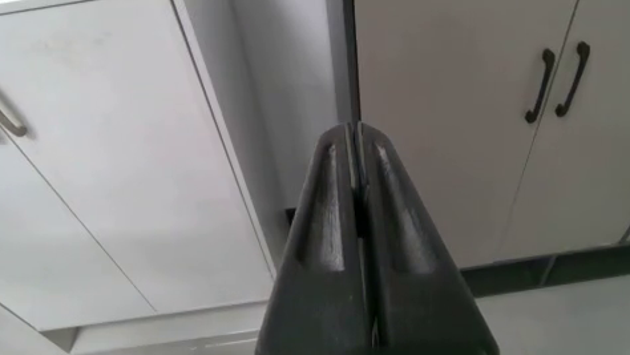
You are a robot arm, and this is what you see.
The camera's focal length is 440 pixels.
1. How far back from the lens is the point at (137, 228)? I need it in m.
0.843 meters
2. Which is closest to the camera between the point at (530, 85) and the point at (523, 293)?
the point at (530, 85)
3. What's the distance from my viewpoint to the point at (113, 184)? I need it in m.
0.733 meters
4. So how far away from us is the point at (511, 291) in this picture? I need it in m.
1.101 meters
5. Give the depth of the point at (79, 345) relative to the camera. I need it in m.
1.072 meters
